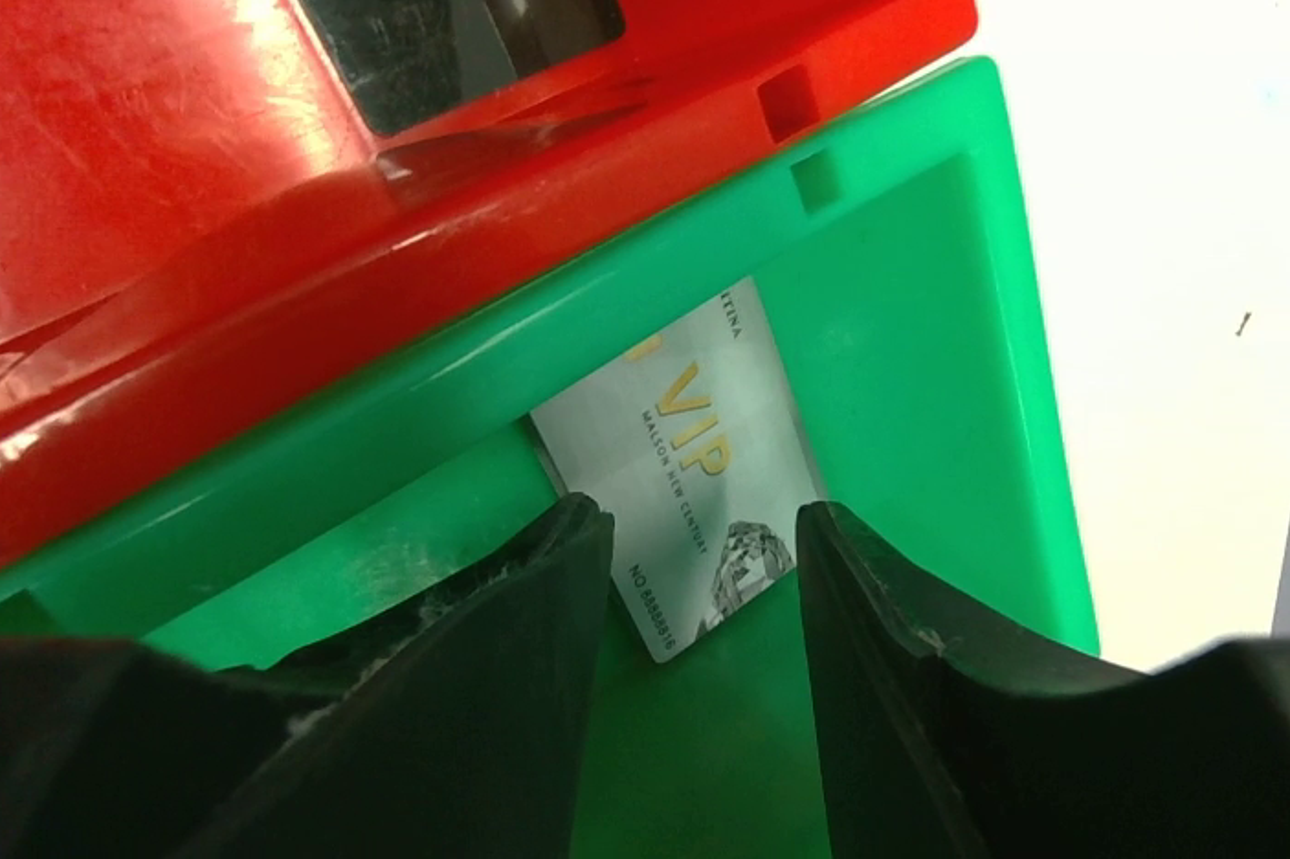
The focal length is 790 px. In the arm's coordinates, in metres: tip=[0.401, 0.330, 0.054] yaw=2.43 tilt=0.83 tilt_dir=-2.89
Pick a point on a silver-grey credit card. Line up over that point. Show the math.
Silver-grey credit card: pixel (687, 459)
Where the gripper would land: (647, 480)
Error right in the image ≈ 0.009 m
Error up in the image ≈ 0.004 m
Image right, in the arm's axes = (cos(yaw), sin(yaw)) = (cos(2.43), sin(2.43)) = (-0.757, 0.653)
Image up, in the arm's axes = (-sin(yaw), cos(yaw)) = (-0.653, -0.757)
Move = error right × image right + error up × image up = 0.009 × (-0.757, 0.653) + 0.004 × (-0.653, -0.757) = (-0.009, 0.003) m
Target = tip + move = (0.401, 0.330) + (-0.009, 0.003) = (0.392, 0.333) m
Length of the move = √((-0.009)² + 0.003²) = 0.009 m
Lined up before the move (within 0.02 m)? 0.009 < 0.02, so yes
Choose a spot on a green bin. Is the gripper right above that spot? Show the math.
Green bin: pixel (934, 345)
Where the gripper would land: (647, 480)
Error right in the image ≈ 0.027 m
Error up in the image ≈ 0.033 m
Image right, in the arm's axes = (cos(yaw), sin(yaw)) = (cos(2.43), sin(2.43)) = (-0.757, 0.653)
Image up, in the arm's axes = (-sin(yaw), cos(yaw)) = (-0.653, -0.757)
Move = error right × image right + error up × image up = 0.027 × (-0.757, 0.653) + 0.033 × (-0.653, -0.757) = (-0.042, -0.007) m
Target = tip + move = (0.401, 0.330) + (-0.042, -0.007) = (0.359, 0.323) m
Length of the move = √((-0.042)² + (-0.007)²) = 0.043 m
Lined up (within 0.02 m)? 0.043 ≥ 0.02, so no
